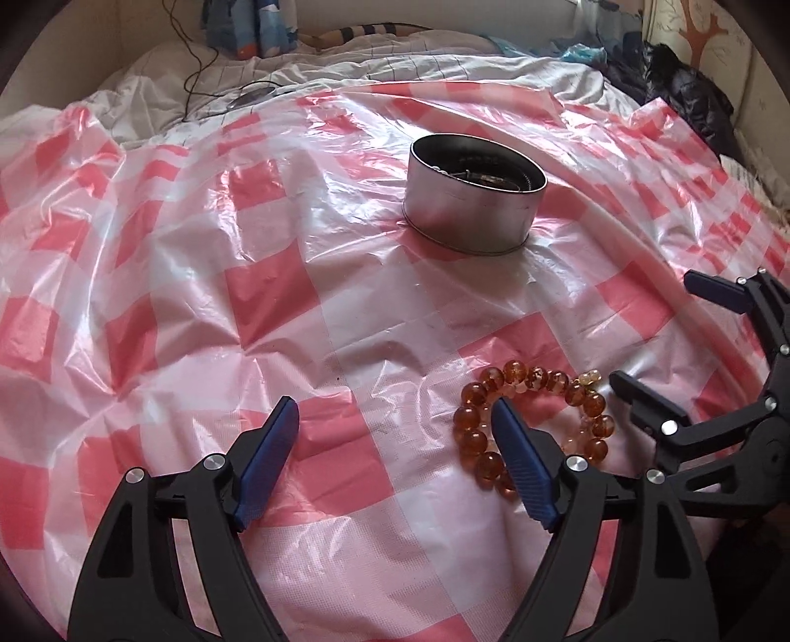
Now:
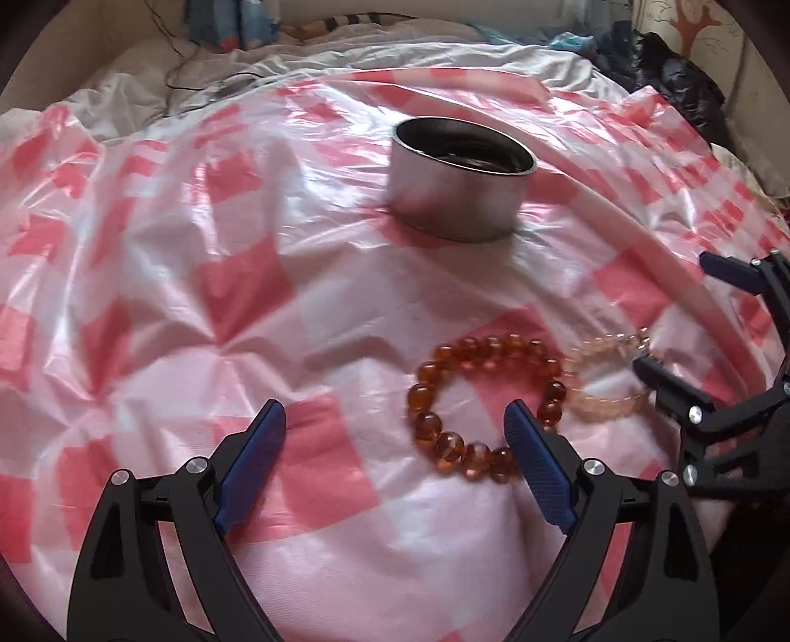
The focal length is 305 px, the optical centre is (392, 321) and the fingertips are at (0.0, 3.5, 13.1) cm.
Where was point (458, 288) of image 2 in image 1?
[472, 298]
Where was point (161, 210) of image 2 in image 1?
[185, 214]
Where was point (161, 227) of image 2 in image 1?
[187, 231]
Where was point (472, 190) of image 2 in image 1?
[486, 207]
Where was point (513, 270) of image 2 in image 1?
[522, 282]
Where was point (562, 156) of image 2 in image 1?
[572, 172]
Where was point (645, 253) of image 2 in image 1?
[646, 267]
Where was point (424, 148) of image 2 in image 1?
[441, 165]
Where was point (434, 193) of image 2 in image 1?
[450, 209]
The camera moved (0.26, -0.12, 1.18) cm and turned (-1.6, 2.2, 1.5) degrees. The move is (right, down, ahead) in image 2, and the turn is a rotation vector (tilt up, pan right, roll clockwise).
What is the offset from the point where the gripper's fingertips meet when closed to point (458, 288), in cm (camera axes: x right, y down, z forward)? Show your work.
In image 1: (472, 298)
Lens distortion: small
Corrected for the turn = (472, 298) rotated by (1.6, -2.2, -1.5) degrees = (459, 288)
Disparity in x = 459 - 458 = 1 px, too small to triangulate
Depth by eye ~ 15.2 cm
Right of the camera = (x - centre x) * depth / focal length = (458 - 392) * 15.2 / 305 = 3.3 cm
Down from the camera = (y - centre y) * depth / focal length = (288 - 321) * 15.2 / 305 = -1.6 cm
Offset = (right, down, depth) - fingertips = (3.3, -1.6, 15.2) - (0.0, 3.5, 13.1) = (3.3, -5.1, 2.1) cm
Between the fingers? no
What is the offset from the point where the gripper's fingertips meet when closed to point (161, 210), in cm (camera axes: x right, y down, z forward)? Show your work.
In image 1: (185, 214)
Lens distortion: too large to triangulate
Depth by eye ~ 16.6 cm
Right of the camera ~ -17.1 cm
Down from the camera ~ -8.2 cm
Offset = (right, down, depth) - fingertips = (-17.1, -8.2, 16.6) - (0.0, 3.5, 13.1) = (-17.1, -11.7, 3.5) cm
Between the fingers? no
